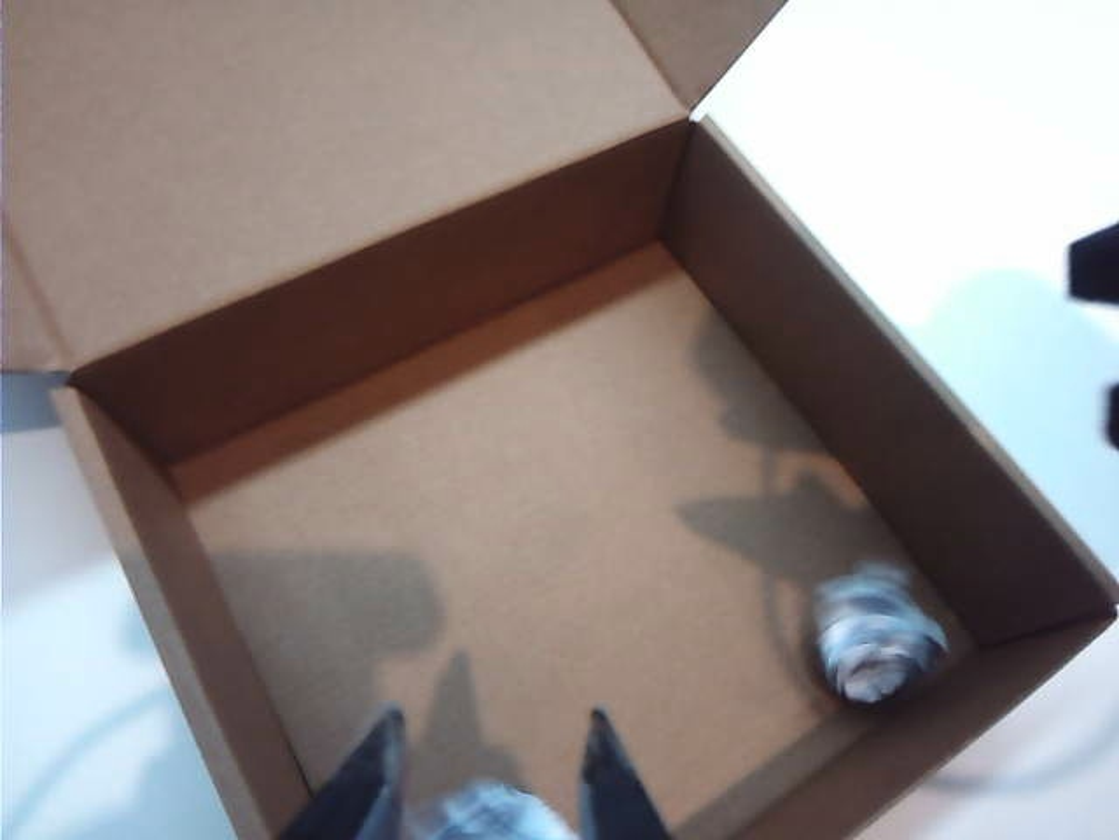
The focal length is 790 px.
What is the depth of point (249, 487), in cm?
25.5
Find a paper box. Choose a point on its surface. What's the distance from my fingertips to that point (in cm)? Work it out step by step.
Where the fingertips would meet: pixel (496, 740), depth ≈ 9.5 cm
Paper box: pixel (483, 415), depth ≈ 27.3 cm
Forward = object depth - fingertip depth = 27.3 - 9.5 = 17.8 cm
Right of the fingertips ≈ -2.2 cm
Down from the fingertips ≈ -4.0 cm
Distance = √(forward² + right² + down²) = √(17.8² + (-2.2)² + (-4.0)²) = 18.4 cm
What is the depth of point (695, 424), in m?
0.279
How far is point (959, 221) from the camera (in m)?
0.331
